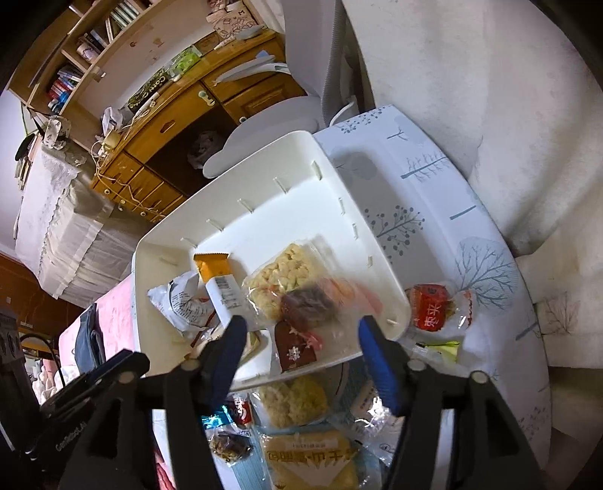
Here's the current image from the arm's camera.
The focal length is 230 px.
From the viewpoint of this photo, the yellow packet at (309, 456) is 18.7 centimeters away.
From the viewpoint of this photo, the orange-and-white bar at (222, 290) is 27.9 centimeters away.
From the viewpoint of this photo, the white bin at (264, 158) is 26.6 centimeters away.
